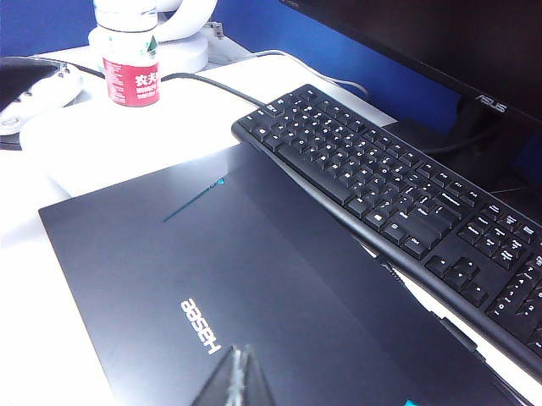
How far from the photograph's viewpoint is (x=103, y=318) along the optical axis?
28.9cm

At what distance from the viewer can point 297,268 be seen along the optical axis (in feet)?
1.112

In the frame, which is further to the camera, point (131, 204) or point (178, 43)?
point (178, 43)

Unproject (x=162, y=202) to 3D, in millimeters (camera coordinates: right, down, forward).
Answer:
(-110, 1, 375)

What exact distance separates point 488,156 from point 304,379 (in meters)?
0.321

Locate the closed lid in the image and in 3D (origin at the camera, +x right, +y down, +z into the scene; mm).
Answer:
[246,288], at (-24, 72, 320)

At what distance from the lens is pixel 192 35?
2.279 feet

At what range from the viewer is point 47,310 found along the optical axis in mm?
312

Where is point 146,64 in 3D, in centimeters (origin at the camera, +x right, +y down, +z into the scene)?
(-14.7, -15.6, 43.9)

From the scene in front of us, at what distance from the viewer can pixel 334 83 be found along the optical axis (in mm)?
666

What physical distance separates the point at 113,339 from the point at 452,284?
0.963 ft

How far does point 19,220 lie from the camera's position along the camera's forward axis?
378mm

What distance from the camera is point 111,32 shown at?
16.09 inches

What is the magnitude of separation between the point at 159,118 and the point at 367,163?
274 millimetres

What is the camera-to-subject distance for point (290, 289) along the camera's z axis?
32.4 cm

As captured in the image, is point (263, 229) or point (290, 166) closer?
point (263, 229)

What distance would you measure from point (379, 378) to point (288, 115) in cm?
34.1

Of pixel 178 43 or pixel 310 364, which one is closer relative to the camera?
pixel 310 364
